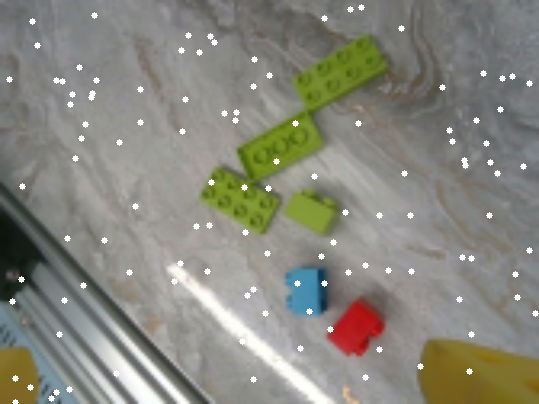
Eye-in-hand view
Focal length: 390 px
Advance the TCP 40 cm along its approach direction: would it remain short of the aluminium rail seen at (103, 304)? No.
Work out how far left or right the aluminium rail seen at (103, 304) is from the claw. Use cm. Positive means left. 11.6
